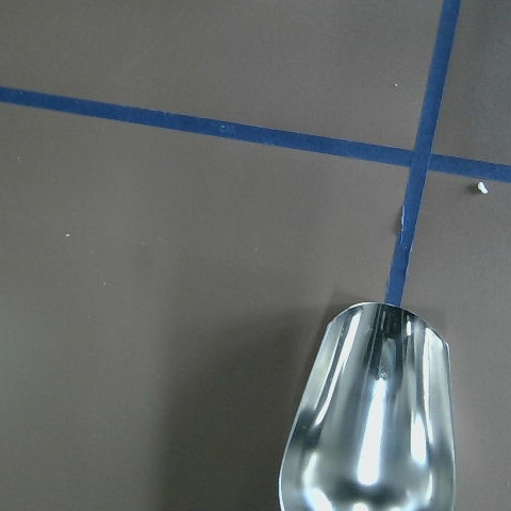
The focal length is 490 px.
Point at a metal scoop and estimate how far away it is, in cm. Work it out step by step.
Location: (371, 447)
Edges: (299, 406), (450, 406)
Size in the image = 450 − 299 = 151 px
True size ≈ 8.9 cm
Distance from the camera = focal length × true size / size in the image = 490 × 8.9 / 151 = 28.9 cm
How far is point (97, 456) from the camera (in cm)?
33.4
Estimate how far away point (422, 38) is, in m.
0.29
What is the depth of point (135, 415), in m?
0.33
